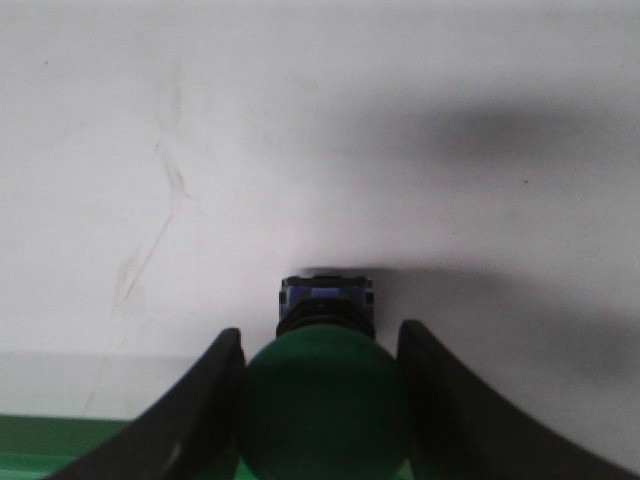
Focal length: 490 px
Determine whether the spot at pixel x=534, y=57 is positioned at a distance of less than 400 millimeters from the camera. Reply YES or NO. YES
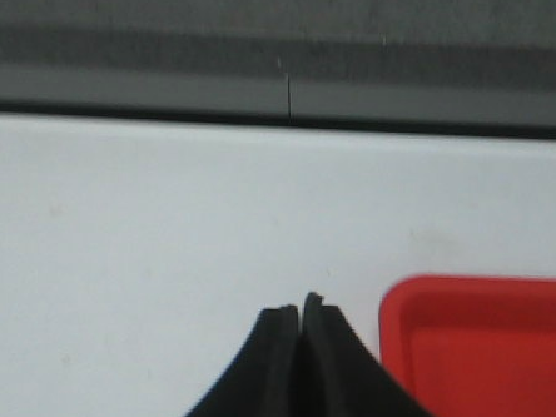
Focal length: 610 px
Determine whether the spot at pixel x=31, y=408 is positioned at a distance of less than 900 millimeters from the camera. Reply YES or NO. YES
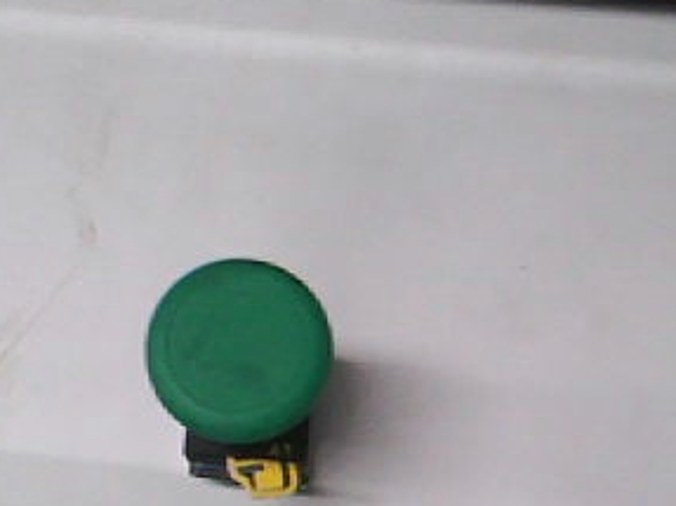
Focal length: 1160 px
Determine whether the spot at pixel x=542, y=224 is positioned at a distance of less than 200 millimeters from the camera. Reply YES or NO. NO
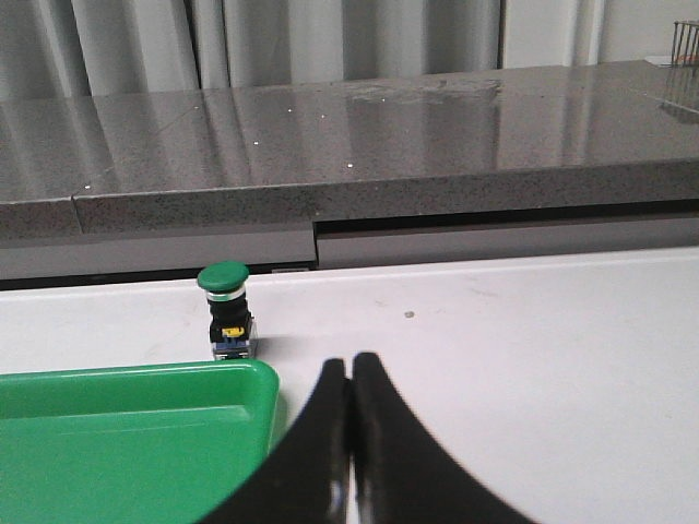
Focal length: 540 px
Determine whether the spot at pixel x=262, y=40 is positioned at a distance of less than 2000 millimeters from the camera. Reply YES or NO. YES
